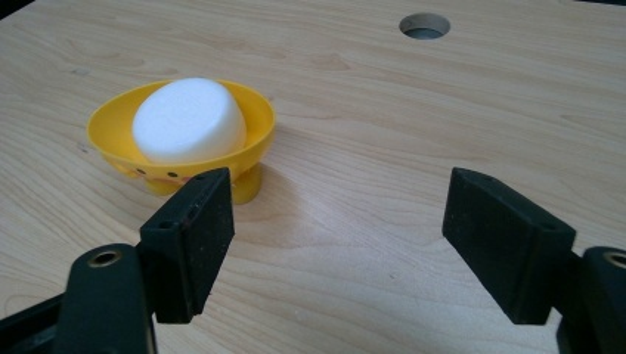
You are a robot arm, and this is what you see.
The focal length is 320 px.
Q: Work out how far the white foam puck at (186,120) is from the surface at (366,323).
A: 152 mm.
Q: The surface at (21,278) and the surface at (290,33): which is further from the camera?
A: The surface at (290,33).
Q: If I'm looking through this camera, how far away is the white foam puck at (186,120)?
A: 185 mm.
Q: I want to know how far the surface at (236,283) is from the camera.
A: 192 mm.
Q: Estimate depth: the surface at (366,323).
A: 172 mm.
